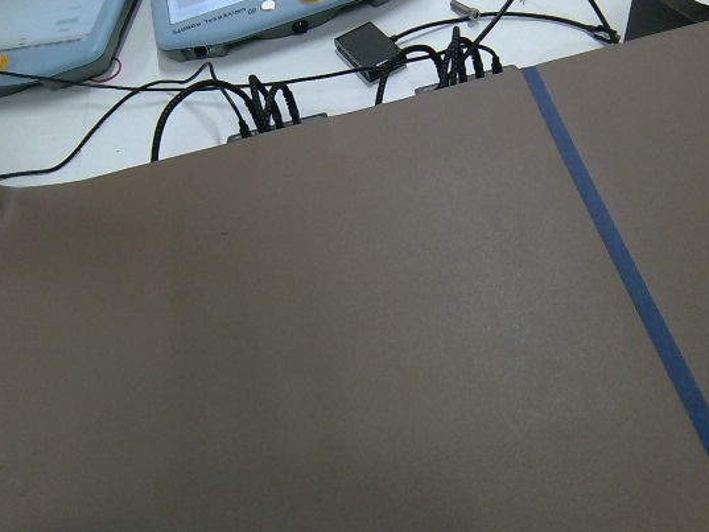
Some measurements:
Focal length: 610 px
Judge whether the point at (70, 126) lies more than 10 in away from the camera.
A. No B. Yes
B
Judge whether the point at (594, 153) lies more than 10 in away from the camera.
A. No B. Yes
B
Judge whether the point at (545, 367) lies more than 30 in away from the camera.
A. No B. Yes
A
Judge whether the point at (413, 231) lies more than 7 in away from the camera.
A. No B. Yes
B
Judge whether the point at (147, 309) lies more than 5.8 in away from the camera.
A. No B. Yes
B
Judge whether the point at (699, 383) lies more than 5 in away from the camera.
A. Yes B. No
A
